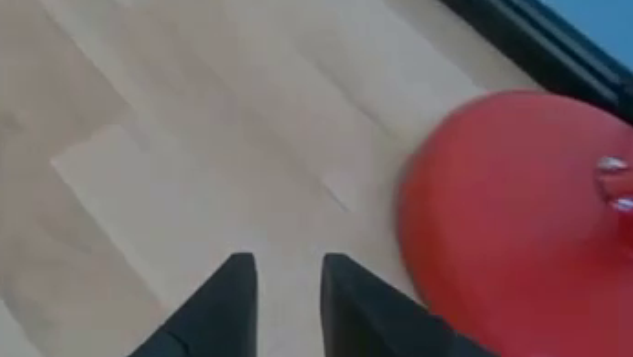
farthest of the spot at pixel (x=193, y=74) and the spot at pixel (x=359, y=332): the spot at pixel (x=193, y=74)
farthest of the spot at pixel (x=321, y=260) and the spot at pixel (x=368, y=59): the spot at pixel (x=368, y=59)
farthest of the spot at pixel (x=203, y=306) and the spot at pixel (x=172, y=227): the spot at pixel (x=172, y=227)
